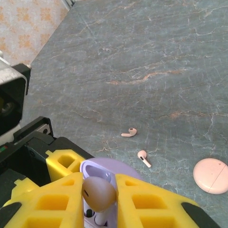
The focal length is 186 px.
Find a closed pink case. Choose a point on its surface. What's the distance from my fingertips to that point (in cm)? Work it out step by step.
Where the fingertips would meet: pixel (101, 182), depth ≈ 9.3 cm
Closed pink case: pixel (213, 176), depth ≈ 25.9 cm
Forward = object depth - fingertip depth = 25.9 - 9.3 = 16.6 cm
Right of the fingertips ≈ 15.8 cm
Down from the fingertips ≈ 5.5 cm
Total distance = sqrt(forward^2 + right^2 + down^2) = sqrt(16.6^2 + 15.8^2 + 5.5^2) = 23.6 cm
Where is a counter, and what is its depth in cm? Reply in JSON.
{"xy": [160, 57], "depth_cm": 42.2}
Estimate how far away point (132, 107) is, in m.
0.396
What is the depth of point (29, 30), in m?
0.714
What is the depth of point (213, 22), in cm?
40.1
